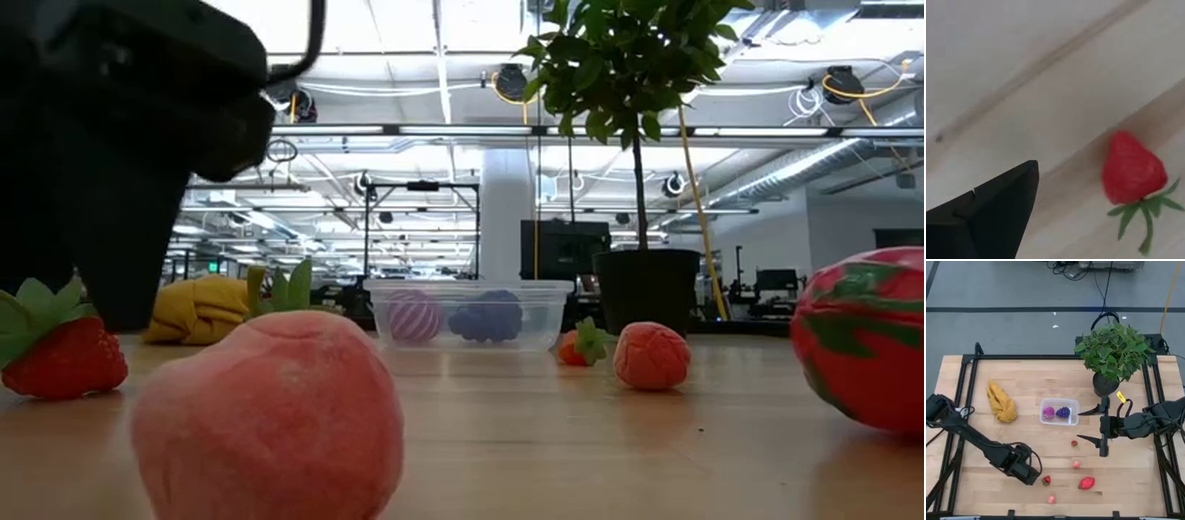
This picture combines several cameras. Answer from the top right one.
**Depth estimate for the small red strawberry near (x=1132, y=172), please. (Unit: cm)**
About 9.6 centimetres from the camera.

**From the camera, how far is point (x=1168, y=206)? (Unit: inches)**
It's 5.1 inches away.

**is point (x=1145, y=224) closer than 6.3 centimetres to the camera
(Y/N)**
N

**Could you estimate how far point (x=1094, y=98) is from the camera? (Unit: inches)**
It's about 4.4 inches away.

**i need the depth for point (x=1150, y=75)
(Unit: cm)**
I'd say 10.9 centimetres.

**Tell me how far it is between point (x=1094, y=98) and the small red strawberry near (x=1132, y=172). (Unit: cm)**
About 4.0 centimetres apart.

